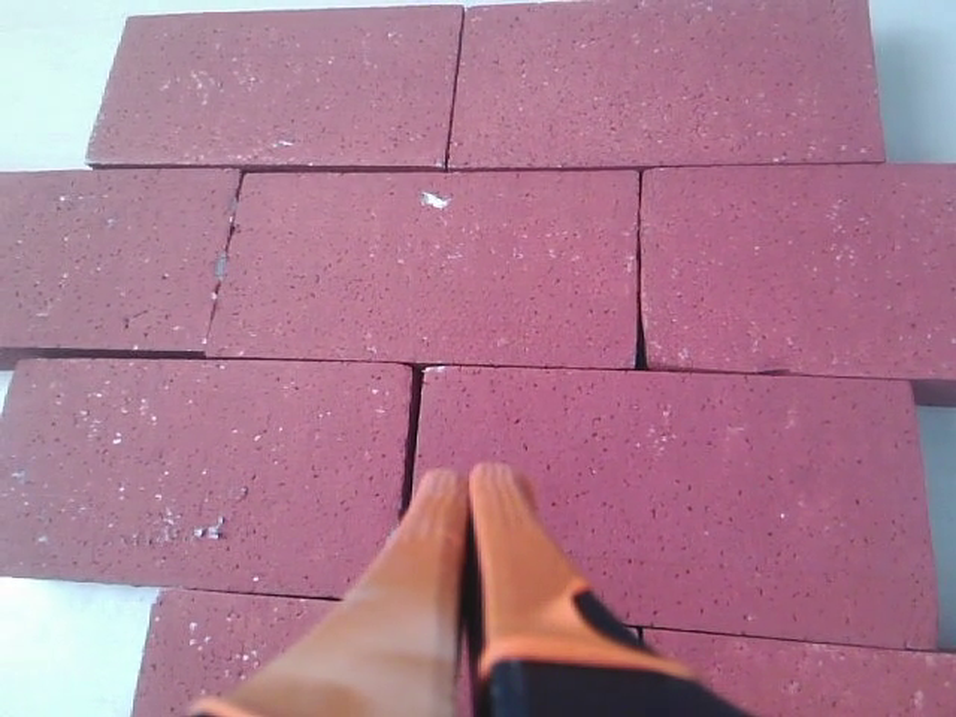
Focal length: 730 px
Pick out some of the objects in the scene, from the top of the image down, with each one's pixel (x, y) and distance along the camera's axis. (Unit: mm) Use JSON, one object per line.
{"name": "red brick", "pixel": [647, 82], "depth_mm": 433}
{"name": "red brick", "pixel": [338, 87], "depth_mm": 467}
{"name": "red brick", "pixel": [109, 259], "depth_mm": 450}
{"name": "red brick", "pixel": [511, 269], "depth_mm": 406}
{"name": "red brick", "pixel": [847, 271], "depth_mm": 377}
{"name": "red brick", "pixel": [284, 478], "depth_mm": 386}
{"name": "red brick", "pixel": [740, 505], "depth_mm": 347}
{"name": "red brick", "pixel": [199, 644], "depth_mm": 362}
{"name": "red brick", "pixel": [765, 677], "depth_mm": 322}

